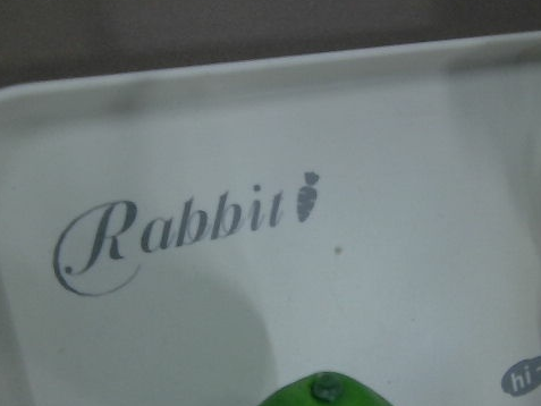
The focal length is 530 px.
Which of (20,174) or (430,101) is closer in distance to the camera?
(20,174)

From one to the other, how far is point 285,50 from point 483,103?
3.21 inches

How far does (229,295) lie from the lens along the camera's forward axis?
176 millimetres

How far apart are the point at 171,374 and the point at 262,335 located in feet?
0.108

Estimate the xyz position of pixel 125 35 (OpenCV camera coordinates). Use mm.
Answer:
(-43, -50, 159)

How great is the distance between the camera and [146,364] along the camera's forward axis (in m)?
0.170

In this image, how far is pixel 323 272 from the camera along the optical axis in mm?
187

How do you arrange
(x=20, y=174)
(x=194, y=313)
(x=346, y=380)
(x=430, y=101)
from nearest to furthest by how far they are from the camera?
(x=346, y=380)
(x=20, y=174)
(x=194, y=313)
(x=430, y=101)

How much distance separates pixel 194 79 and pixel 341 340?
106 millimetres

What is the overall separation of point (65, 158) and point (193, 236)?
0.045 metres

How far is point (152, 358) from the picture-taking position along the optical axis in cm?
17.0

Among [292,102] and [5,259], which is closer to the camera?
[5,259]

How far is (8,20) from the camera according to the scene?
0.489 ft

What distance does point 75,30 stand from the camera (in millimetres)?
155

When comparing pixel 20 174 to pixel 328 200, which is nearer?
pixel 20 174

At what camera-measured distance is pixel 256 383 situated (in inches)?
7.20

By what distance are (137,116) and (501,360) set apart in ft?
0.574

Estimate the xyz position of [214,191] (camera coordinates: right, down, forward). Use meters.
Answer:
(-0.018, -0.004, 0.171)

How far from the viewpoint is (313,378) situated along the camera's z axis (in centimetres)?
13.0

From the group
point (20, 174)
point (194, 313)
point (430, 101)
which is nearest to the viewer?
point (20, 174)

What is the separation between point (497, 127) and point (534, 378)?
0.111 m

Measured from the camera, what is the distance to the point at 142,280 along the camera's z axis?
16.7cm

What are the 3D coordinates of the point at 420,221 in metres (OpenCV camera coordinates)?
(0.056, 0.007, 0.197)
